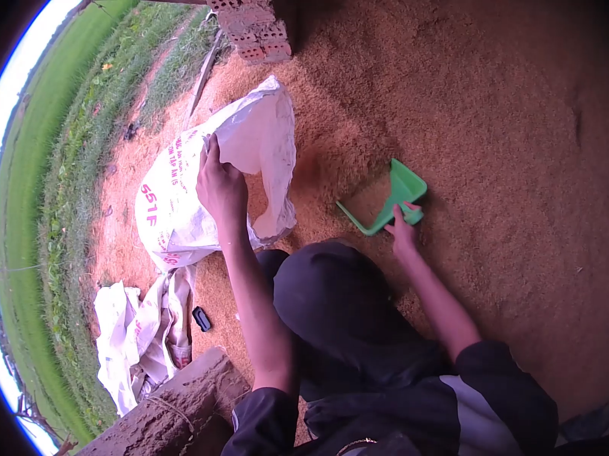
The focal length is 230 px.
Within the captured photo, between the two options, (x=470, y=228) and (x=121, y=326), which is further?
(x=121, y=326)

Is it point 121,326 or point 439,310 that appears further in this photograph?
point 121,326

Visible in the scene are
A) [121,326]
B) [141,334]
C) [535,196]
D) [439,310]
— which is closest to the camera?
[439,310]

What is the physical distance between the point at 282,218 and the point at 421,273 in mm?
333

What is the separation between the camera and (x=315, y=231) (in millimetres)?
822

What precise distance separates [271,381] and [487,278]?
0.696 m

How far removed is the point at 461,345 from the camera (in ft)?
1.060

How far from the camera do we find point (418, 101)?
26.76 inches

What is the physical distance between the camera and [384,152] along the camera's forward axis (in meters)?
0.689

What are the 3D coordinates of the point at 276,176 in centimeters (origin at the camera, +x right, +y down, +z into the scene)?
(-7.3, -13.3, 58.6)

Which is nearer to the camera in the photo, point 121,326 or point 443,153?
point 443,153

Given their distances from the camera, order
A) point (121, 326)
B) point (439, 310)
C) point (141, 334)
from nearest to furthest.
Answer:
1. point (439, 310)
2. point (141, 334)
3. point (121, 326)

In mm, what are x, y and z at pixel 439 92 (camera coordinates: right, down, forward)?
(484, -511, 649)

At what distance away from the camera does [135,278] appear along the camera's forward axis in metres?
1.180

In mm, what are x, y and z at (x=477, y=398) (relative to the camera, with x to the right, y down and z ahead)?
(196, 200, 158)

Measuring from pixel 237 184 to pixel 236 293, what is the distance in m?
0.165

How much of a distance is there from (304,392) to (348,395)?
0.389ft

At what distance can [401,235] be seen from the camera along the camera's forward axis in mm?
512

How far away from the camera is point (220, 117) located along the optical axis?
20.96 inches

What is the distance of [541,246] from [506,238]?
17.5 cm

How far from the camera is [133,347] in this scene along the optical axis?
934 millimetres

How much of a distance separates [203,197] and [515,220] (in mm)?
917

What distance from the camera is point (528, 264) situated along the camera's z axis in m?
0.534
